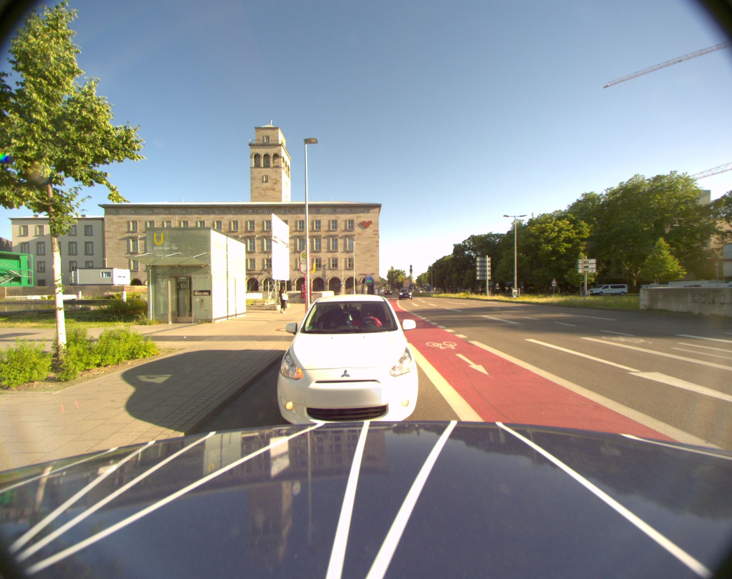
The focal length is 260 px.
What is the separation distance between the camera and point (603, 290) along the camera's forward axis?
145ft

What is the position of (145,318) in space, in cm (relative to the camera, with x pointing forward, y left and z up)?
(1365, 1177, -139)

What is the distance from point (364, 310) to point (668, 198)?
80.9m

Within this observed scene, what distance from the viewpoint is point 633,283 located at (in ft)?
198

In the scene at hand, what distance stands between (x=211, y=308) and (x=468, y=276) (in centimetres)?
7144

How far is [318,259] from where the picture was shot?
6169cm

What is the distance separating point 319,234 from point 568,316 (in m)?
49.2

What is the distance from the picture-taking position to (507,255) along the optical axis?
187ft

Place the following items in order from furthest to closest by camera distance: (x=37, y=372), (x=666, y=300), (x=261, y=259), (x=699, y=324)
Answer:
(x=261, y=259), (x=666, y=300), (x=699, y=324), (x=37, y=372)

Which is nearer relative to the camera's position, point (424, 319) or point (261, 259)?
point (424, 319)

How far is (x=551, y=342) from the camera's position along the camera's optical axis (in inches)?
290

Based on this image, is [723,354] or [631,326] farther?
[631,326]

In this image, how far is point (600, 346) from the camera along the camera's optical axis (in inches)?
267

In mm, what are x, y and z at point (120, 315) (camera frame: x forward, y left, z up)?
(13587, 13068, -1234)

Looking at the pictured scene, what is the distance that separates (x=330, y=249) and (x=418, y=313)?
139 ft

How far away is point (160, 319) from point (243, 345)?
6.67 m

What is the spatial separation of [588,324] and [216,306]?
15.8m

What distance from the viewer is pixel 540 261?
58.6m

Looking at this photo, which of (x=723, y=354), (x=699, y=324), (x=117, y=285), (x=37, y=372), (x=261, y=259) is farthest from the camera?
(x=261, y=259)

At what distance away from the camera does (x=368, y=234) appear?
5600cm

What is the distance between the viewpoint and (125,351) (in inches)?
222

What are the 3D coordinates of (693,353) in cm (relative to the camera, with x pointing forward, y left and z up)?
(587, -746, -139)

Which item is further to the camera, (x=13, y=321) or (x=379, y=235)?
(x=379, y=235)
